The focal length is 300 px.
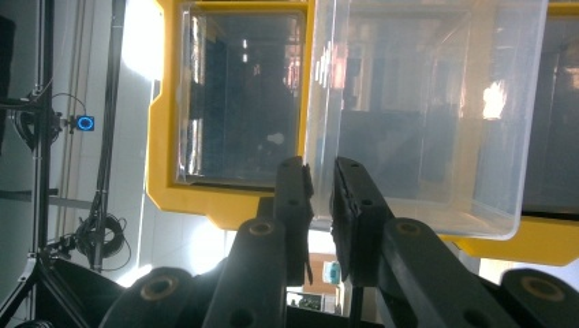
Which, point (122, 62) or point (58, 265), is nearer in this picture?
point (58, 265)

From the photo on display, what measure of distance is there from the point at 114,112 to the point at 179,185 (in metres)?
1.821

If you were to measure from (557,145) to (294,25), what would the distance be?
175 millimetres

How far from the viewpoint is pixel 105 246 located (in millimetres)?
1666

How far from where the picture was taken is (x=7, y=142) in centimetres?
166.4

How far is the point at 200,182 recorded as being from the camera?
20.2cm

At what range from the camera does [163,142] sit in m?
0.194

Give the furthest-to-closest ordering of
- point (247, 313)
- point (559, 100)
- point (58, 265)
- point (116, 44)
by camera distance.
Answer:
point (116, 44)
point (58, 265)
point (559, 100)
point (247, 313)

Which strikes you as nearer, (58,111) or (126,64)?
(58,111)

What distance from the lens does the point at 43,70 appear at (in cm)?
123.6

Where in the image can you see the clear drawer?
[415, 111]

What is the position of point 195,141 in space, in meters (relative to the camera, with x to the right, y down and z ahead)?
(-0.064, -0.015, 0.201)

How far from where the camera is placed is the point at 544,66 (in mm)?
172

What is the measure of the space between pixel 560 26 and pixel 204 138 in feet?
0.731

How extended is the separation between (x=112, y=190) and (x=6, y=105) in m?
0.692

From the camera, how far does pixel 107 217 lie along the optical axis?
1.667m

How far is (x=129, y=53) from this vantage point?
1.808 meters

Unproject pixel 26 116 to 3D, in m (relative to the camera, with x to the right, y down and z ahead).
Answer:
(-1.093, -0.197, 1.221)
